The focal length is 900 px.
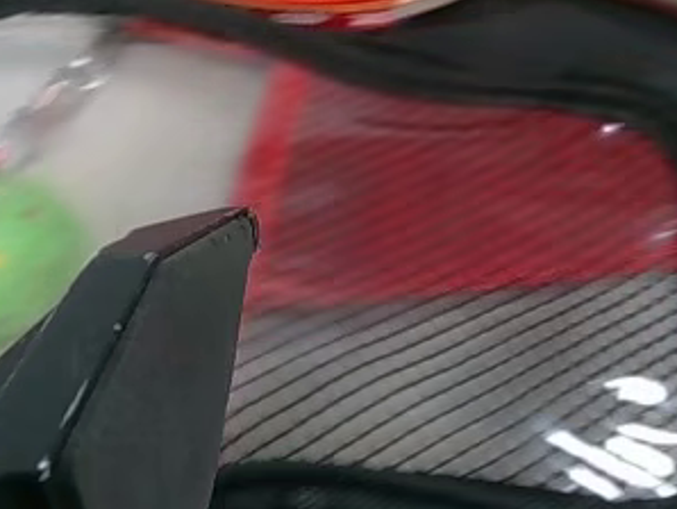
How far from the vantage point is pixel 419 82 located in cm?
23.8

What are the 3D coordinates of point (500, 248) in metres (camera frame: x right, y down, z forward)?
(0.038, -0.001, 0.209)

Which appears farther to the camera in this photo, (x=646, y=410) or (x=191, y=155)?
(x=191, y=155)

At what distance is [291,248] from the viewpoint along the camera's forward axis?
0.21 m

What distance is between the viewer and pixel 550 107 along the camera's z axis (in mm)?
227

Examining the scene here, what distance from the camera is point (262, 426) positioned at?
0.617ft

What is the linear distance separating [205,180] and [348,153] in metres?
0.04

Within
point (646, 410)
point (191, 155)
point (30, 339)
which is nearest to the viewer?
point (30, 339)

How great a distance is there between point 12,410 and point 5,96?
220 mm

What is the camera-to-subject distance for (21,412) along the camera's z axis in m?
0.07

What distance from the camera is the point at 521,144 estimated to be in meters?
0.22

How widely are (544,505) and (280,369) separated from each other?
61 mm

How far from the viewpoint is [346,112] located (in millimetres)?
239

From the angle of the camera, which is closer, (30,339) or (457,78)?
(30,339)

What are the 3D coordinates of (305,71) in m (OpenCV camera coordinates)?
(-0.009, -0.051, 0.251)

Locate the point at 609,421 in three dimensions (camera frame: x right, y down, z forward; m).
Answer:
(0.056, 0.035, 0.184)

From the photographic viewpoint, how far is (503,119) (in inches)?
8.99

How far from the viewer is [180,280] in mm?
83

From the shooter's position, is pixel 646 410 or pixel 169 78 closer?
pixel 646 410

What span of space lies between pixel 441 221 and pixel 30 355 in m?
0.15

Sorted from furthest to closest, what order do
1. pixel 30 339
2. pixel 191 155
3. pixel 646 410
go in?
pixel 191 155, pixel 646 410, pixel 30 339
